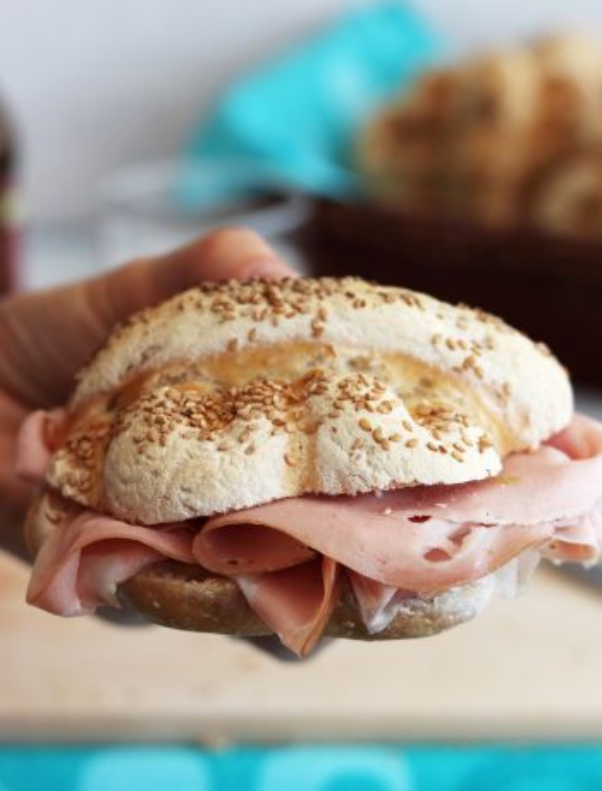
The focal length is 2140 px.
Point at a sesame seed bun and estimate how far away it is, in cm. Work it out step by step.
Location: (301, 398)
Edge pixels: (69, 423), (565, 372)
Size in the image = sqrt((565 - 69)**2 + (423 - 372)**2) = 499 px
True size ~ 10.8 cm
Depth = focal length * true size / size in the image = 2140 * 10.8 / 499 = 46.3 cm
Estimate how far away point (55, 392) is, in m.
0.591
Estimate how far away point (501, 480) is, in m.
0.454
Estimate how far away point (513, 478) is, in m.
0.456
